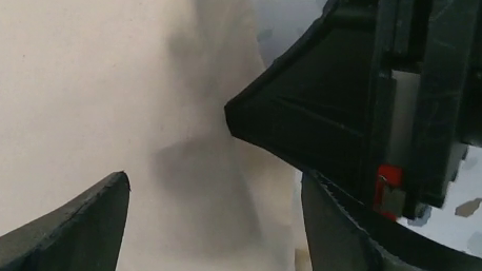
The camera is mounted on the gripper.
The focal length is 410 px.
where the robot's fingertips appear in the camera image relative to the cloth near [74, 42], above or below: Below
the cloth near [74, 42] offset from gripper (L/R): Left: 7.7 centimeters
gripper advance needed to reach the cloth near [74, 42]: 8.8 centimeters
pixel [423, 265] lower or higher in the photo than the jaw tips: Lower
